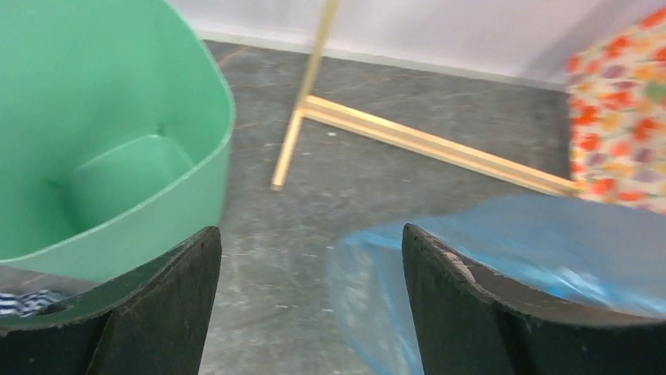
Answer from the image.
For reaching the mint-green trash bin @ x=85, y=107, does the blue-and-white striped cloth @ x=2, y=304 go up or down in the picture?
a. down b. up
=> b
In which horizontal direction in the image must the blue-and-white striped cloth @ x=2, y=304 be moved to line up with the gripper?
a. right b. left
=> a
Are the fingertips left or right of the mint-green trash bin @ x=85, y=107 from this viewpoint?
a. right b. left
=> a
